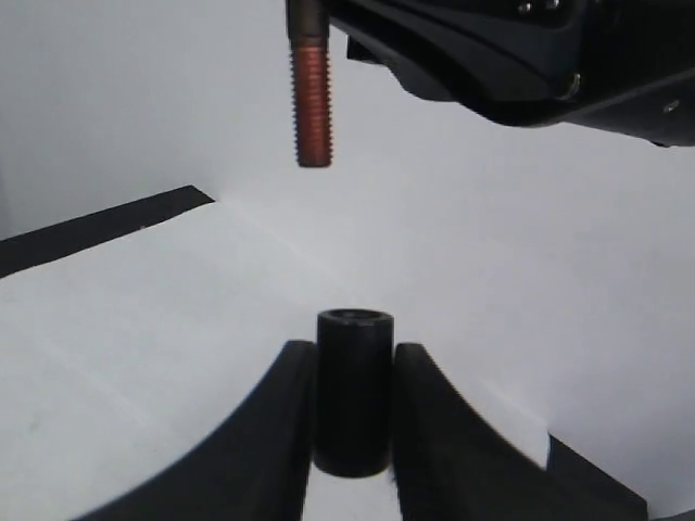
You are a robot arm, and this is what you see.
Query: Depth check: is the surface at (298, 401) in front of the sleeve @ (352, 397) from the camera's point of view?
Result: yes
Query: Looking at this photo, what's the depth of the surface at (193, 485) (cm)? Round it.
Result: 6
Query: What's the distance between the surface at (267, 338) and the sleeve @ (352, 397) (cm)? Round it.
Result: 55
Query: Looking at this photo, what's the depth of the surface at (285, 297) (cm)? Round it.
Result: 72
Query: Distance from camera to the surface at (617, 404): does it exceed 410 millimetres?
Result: yes
